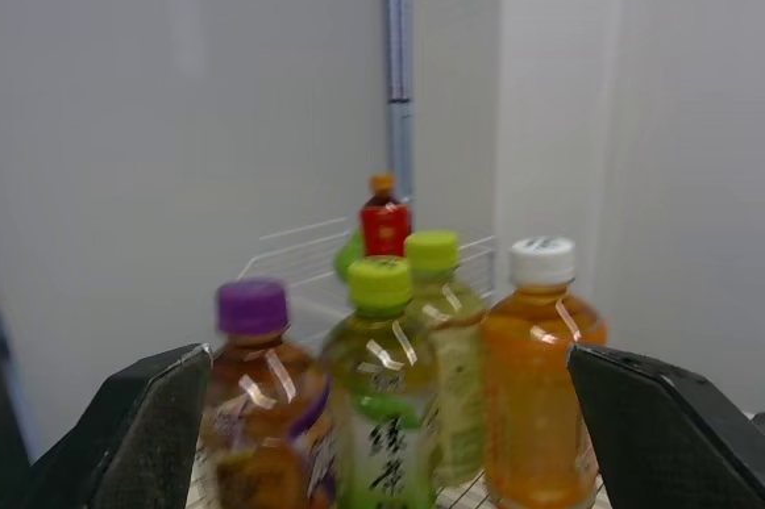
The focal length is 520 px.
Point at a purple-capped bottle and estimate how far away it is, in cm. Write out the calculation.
Pixel: (266, 428)
Opposite edges: (205, 452), (331, 445)
Apparent span = √((331 - 205)² + (452 - 445)²) = 126 px
Physical span ≈ 5.4 cm
Distance from the camera = focal length × physical span / apparent span = 520 × 5.4 / 126 = 22.3 cm
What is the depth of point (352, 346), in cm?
24.7
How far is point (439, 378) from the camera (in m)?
0.288
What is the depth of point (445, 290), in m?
0.289
